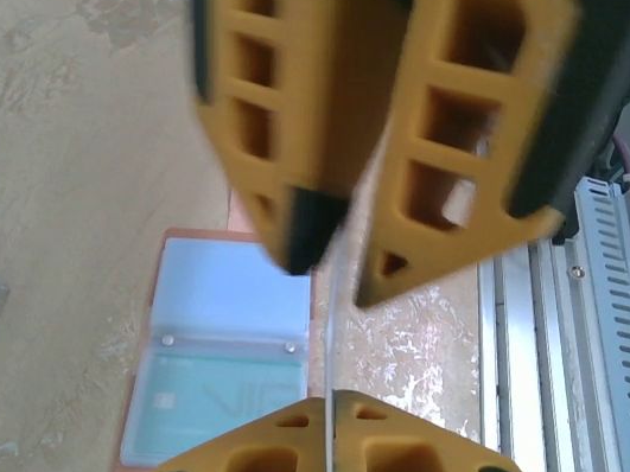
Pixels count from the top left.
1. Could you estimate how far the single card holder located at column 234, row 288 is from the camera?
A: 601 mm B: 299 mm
B
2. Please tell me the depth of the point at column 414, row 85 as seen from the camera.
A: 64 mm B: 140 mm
A
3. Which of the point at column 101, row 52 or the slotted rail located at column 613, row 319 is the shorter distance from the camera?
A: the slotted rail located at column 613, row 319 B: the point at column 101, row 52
A
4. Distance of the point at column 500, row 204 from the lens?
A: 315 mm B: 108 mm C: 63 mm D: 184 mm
C
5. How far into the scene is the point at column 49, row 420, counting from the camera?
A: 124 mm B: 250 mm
B
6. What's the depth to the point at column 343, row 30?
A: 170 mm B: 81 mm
B
